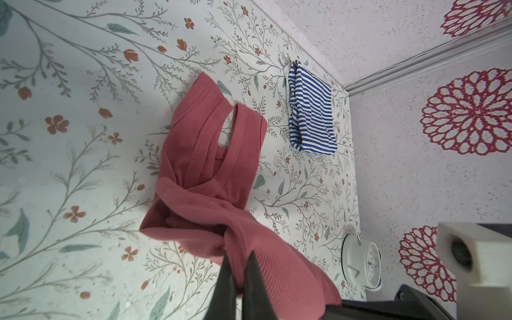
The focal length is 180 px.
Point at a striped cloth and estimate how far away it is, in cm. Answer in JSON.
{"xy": [310, 122], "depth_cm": 39.9}
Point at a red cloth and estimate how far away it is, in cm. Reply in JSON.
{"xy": [192, 158], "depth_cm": 23.3}
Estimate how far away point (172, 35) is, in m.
0.247
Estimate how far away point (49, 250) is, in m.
0.151
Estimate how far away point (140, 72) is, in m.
0.215
